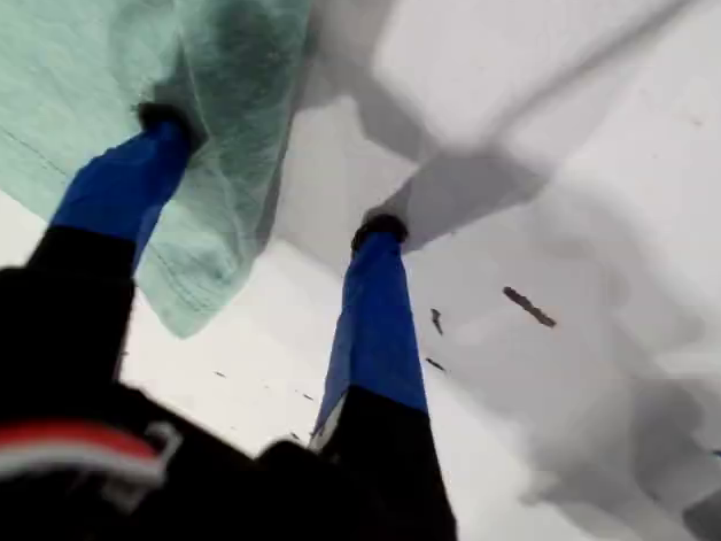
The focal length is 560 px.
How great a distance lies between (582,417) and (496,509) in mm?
76

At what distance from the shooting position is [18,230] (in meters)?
0.19

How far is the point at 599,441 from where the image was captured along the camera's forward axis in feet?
0.58

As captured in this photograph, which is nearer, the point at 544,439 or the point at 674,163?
the point at 674,163

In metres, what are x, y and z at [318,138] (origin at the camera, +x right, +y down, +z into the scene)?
(-0.010, -0.031, 0.132)

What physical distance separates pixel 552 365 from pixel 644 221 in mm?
54

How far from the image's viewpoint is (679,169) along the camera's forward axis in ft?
0.37

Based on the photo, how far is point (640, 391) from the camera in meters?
0.16

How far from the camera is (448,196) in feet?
0.43

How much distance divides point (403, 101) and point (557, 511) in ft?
0.56

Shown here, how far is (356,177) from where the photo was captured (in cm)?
13.6

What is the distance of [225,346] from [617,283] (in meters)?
0.13

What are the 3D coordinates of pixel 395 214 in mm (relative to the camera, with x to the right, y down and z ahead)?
(9, -14, 140)

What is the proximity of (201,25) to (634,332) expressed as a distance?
123 mm

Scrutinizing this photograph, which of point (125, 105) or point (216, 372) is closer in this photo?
point (125, 105)

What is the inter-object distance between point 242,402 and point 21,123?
0.406 feet

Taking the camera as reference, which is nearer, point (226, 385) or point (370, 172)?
point (370, 172)

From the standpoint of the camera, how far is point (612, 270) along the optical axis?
0.13 m

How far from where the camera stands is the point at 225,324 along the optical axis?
192mm

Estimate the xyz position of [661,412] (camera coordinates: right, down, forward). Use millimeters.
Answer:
(84, 40, 160)

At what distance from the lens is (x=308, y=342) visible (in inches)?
7.34
